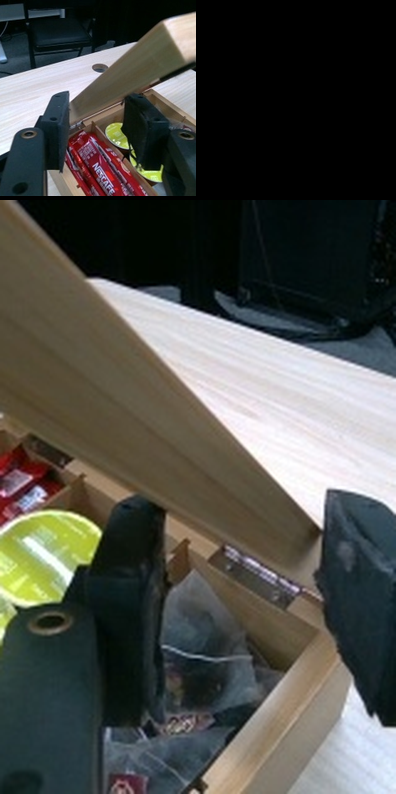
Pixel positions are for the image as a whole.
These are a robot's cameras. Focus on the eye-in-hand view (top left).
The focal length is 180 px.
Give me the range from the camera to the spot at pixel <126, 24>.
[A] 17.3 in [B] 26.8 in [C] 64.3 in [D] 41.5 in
C
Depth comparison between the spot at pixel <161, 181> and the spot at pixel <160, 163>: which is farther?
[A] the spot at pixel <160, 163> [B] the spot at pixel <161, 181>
B
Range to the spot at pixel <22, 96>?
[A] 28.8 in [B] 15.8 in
B
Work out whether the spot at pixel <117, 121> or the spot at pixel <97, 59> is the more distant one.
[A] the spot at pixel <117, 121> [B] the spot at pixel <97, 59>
B
